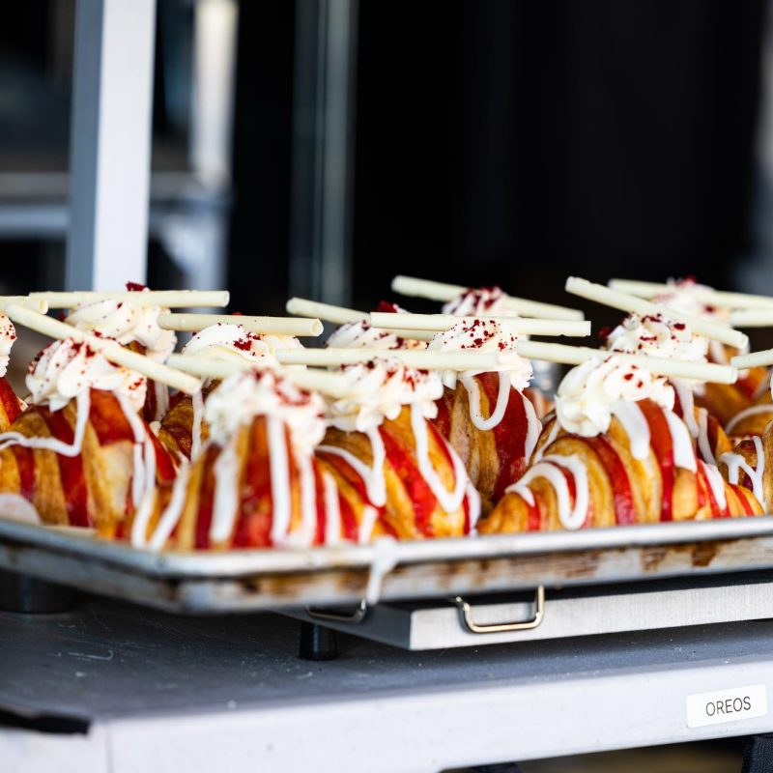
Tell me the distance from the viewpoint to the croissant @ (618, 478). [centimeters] Estimated at 111.3 cm.
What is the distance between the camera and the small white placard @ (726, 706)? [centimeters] Approximately 112.9 cm.
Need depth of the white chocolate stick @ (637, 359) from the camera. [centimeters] About 113.3 cm from the camera.
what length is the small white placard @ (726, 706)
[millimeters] Estimated 40 mm.
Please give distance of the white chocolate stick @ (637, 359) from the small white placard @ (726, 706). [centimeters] Roughly 17.4 cm in a straight line.
